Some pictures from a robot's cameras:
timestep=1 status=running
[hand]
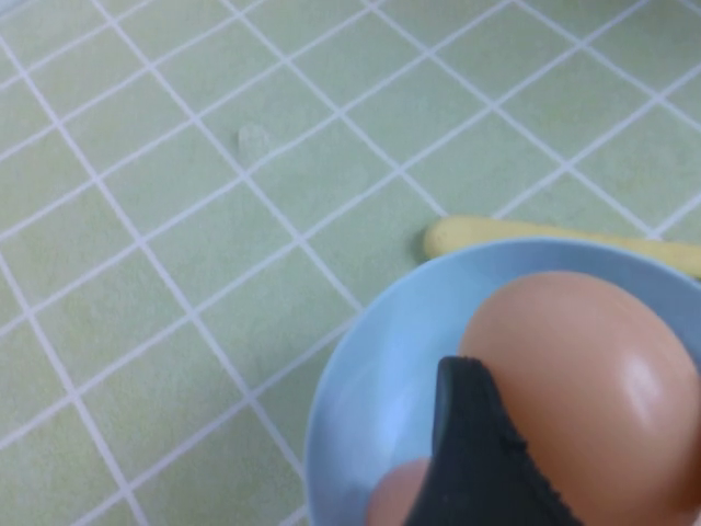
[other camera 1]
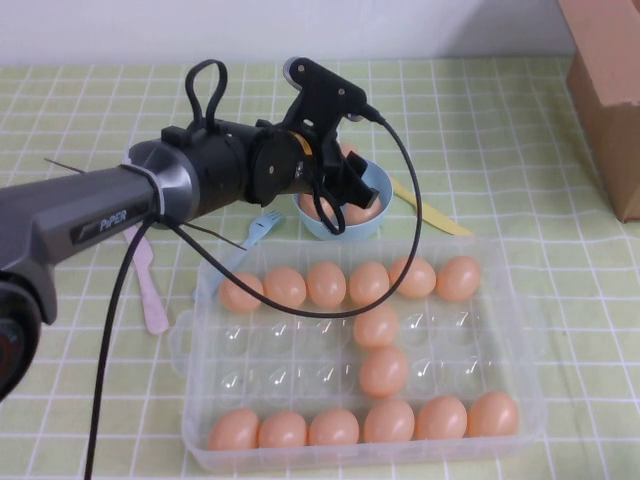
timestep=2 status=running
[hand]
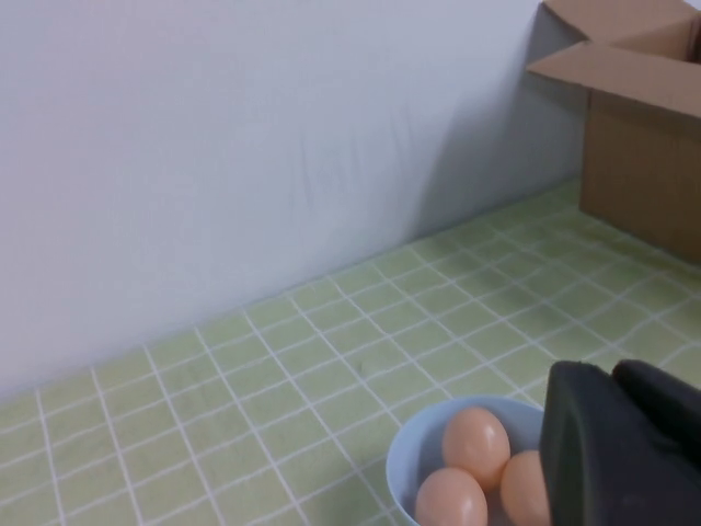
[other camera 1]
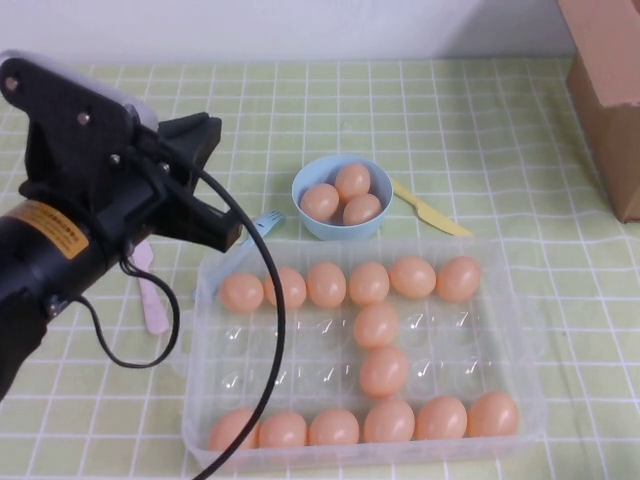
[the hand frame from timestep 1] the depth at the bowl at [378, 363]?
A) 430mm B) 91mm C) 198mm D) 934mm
C
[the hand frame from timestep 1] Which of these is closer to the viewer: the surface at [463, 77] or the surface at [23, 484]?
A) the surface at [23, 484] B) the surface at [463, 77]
A
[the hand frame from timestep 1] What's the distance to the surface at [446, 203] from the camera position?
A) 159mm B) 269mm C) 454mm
B
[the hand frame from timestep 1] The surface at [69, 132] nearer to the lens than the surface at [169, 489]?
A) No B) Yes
A
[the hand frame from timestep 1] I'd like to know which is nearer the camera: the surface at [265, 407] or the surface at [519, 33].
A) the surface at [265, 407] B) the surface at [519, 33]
A
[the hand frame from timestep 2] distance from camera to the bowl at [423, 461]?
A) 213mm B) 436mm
B
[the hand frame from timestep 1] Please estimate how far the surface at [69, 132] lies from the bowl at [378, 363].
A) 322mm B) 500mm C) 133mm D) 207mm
D
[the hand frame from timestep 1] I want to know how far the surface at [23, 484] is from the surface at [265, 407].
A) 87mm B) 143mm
A
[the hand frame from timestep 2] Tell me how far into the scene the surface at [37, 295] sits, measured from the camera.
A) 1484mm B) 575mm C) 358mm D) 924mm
B
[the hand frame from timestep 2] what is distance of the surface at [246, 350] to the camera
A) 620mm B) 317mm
A
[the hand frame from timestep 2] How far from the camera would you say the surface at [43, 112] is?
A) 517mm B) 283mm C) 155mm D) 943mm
A
